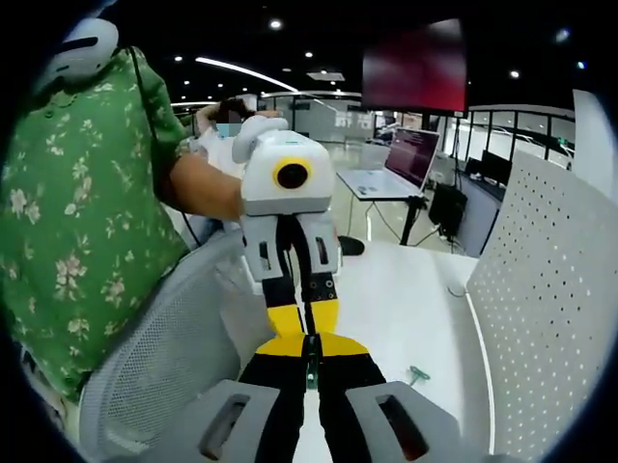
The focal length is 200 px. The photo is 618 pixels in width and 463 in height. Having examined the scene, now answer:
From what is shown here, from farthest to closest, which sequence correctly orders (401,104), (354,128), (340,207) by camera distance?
(354,128)
(340,207)
(401,104)

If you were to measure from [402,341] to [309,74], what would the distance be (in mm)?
5934

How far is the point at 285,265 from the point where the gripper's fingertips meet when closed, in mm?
53

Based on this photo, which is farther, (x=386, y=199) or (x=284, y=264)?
(x=386, y=199)

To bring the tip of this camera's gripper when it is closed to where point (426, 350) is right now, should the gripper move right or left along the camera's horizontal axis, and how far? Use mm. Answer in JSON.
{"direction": "right", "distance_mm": 199}

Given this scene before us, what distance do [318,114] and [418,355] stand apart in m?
5.722

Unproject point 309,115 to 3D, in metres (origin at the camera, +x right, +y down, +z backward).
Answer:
(-0.082, -3.379, -4.846)

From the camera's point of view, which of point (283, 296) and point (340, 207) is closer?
point (283, 296)

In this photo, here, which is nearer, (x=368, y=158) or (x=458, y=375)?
(x=458, y=375)

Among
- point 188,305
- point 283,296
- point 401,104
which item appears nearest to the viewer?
point 283,296

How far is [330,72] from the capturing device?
392.8 centimetres

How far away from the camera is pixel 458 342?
29.2 centimetres

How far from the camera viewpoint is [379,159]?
3.565m

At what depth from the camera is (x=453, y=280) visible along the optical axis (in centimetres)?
45.0

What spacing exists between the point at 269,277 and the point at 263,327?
247 millimetres

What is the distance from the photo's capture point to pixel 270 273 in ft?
0.472

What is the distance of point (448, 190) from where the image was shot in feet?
6.864

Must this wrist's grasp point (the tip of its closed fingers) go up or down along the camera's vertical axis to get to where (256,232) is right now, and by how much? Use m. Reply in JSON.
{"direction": "up", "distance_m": 0.060}

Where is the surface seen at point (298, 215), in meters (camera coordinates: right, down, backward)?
(-0.012, -0.021, -0.180)

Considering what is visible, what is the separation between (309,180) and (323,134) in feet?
18.063

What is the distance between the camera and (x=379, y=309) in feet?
1.267

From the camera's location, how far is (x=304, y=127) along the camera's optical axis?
504.9cm

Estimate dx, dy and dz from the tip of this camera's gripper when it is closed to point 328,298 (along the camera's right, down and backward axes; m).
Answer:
(0.000, -0.013, -0.012)

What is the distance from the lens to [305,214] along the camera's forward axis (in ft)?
0.596

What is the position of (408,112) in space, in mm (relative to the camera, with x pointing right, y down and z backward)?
(349, -459, -575)

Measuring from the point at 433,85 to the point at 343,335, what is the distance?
0.715m

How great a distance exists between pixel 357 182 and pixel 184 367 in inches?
30.61
